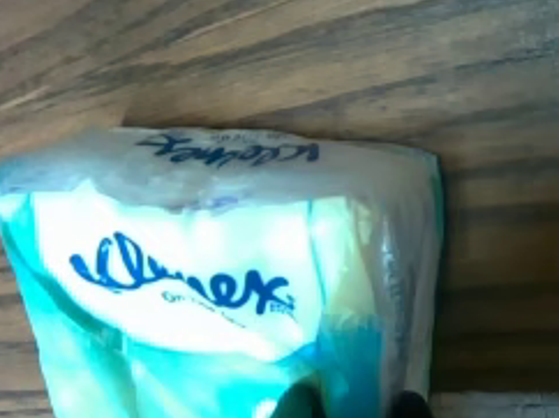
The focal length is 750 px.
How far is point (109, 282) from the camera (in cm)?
9.1
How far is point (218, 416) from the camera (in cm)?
9.2
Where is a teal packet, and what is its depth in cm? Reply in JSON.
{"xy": [225, 252], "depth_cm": 8.2}
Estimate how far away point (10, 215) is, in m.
0.093
